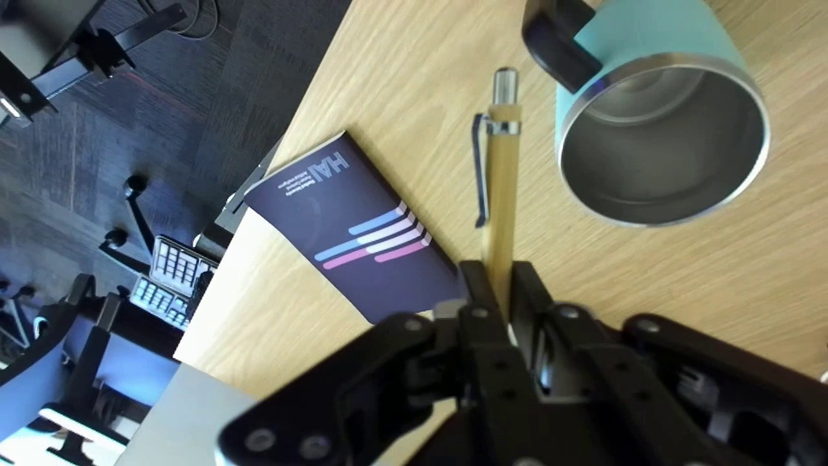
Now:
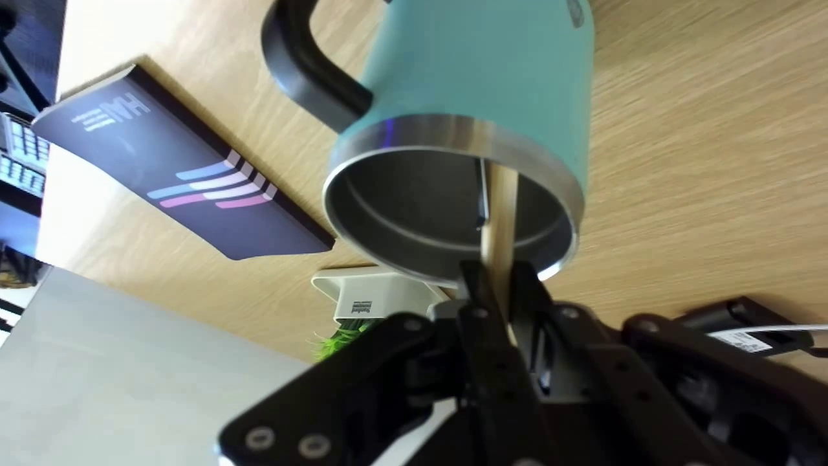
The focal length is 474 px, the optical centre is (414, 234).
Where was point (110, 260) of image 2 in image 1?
[245, 348]
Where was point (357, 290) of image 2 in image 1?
hidden
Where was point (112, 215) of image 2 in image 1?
[267, 291]
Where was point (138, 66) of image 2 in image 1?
[347, 131]
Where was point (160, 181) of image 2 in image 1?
[332, 240]
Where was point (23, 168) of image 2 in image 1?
[156, 289]
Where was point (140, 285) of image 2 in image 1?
[263, 377]
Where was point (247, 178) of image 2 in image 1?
[411, 225]
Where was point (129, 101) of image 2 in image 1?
[334, 159]
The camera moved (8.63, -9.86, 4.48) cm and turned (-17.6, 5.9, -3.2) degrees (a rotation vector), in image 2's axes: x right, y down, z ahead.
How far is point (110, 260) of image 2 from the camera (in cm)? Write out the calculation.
In image 1: (245, 348)
Lens distortion: small
Without the rotation = (245, 348) rotated by (17.6, -5.9, 3.2) degrees = (190, 191)
Disparity in x = 190 - 110 = 80 px
Pixels from centre = 190 - 414 = -224 px
Depth = (focal length * move right - pixels from centre * move ahead) / disparity = (474 * 8.63 - (-224) * 4.48) / 80 = (4090.62 - (-1003.52)) / 80 = 5094.14 / 80 = 63.7 cm
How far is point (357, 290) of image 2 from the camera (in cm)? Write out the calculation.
In image 1: hidden, so can't triangulate
Depth ~ 49.5 cm
